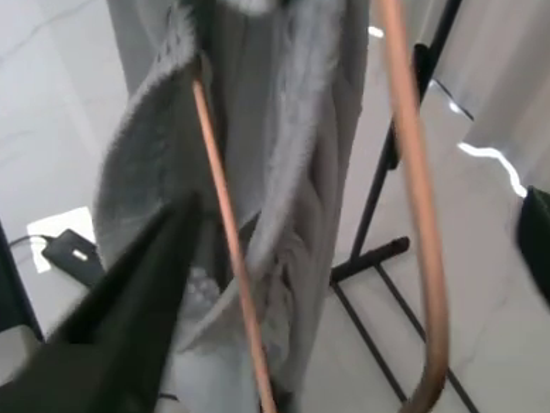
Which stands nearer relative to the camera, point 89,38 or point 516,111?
point 516,111

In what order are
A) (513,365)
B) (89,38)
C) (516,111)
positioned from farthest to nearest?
1. (89,38)
2. (516,111)
3. (513,365)

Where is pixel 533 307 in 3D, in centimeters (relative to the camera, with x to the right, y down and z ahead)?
(72.0, 28.2, 119.8)

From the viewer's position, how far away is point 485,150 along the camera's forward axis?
4.940ft

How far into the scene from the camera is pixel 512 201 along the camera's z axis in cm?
139.3

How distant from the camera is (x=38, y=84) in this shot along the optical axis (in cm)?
161.8

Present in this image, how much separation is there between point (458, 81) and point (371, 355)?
1030 mm

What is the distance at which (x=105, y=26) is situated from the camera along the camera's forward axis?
179.7 cm

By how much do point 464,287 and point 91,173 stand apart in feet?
3.704

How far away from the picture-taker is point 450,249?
129.2cm

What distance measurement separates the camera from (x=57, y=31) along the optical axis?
1.775 meters

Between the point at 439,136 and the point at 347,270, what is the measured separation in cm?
64.3

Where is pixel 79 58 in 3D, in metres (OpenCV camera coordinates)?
(-0.679, -0.519, 1.697)

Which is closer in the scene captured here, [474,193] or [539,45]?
[539,45]

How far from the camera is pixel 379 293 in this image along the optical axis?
1.210 meters

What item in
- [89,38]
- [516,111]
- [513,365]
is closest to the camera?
[513,365]

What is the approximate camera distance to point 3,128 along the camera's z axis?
1.504 metres

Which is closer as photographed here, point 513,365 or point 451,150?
point 513,365

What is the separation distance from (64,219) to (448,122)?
1266 millimetres

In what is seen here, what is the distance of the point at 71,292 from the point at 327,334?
0.657m

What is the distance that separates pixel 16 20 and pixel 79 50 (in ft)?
0.967

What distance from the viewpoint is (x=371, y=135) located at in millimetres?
1535

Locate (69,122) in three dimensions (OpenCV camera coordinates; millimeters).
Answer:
(-642, -265, 1529)
